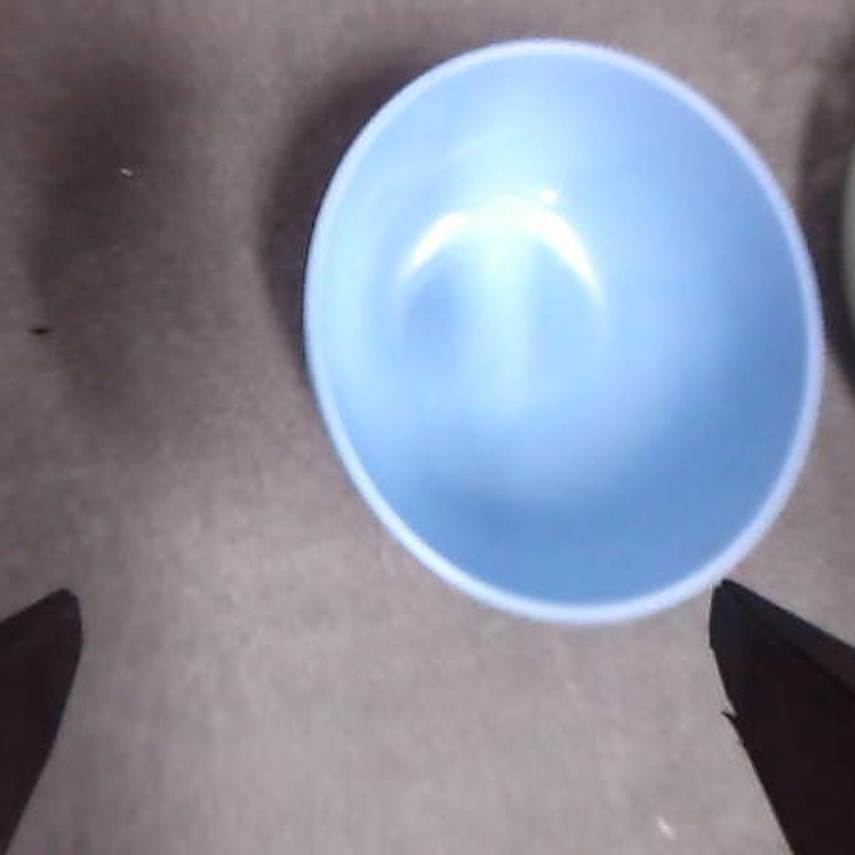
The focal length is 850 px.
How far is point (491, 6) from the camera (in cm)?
26.6
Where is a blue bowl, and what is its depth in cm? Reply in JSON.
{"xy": [562, 309], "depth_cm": 25.7}
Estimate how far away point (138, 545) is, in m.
0.218
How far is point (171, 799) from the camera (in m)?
0.215
